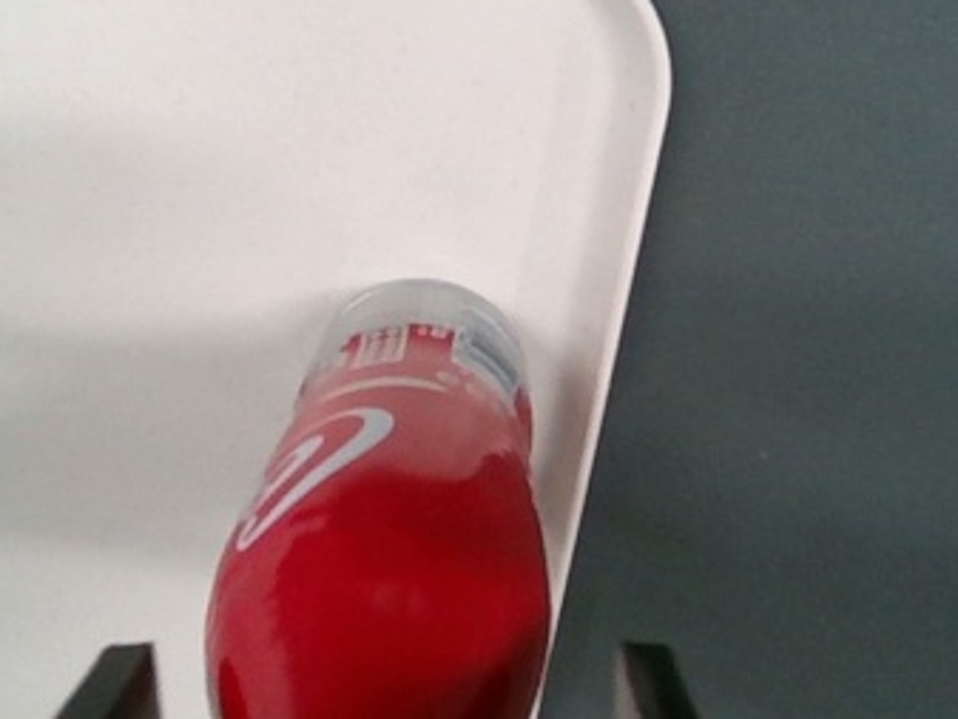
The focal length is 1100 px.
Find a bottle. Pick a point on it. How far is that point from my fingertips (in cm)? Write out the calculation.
Where the fingertips would meet: pixel (374, 690), depth ≈ 15.5 cm
Bottle: pixel (382, 584), depth ≈ 13.4 cm
Ahead = object depth - fingertip depth = 13.4 - 15.5 = -2.1 cm
Right of the fingertips ≈ 0.2 cm
Down from the fingertips ≈ -2.0 cm
Total distance = sqrt(ahead^2 + right^2 + down^2) = sqrt((-2.1)^2 + 0.2^2 + (-2.0)^2) = 2.9 cm
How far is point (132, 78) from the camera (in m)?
0.250
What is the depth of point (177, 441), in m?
0.276
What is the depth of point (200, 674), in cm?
29.6
